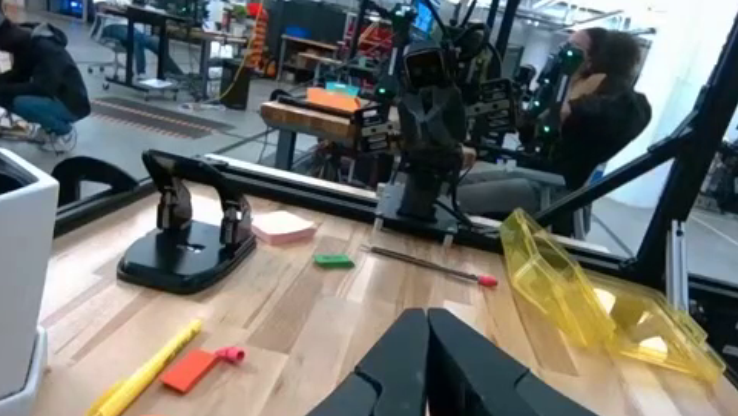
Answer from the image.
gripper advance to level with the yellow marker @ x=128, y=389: 7.0 in
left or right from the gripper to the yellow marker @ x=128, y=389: left
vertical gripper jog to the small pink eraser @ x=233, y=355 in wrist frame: 6.2 in down
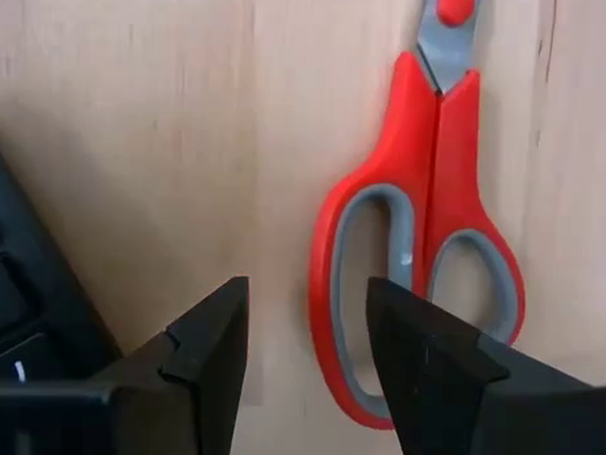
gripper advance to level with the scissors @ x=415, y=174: 1.1 in
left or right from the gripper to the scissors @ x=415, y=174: right
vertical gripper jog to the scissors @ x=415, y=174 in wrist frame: 1.0 in up
